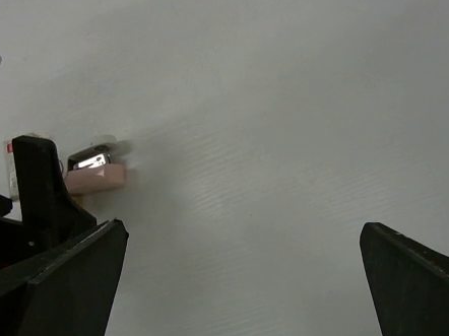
how far ahead along the gripper direction is the stapler located at <98, 175>
(Unit: millimetres) 124
I'm aiming for the stapler located at <98, 175>: left or right from here? left
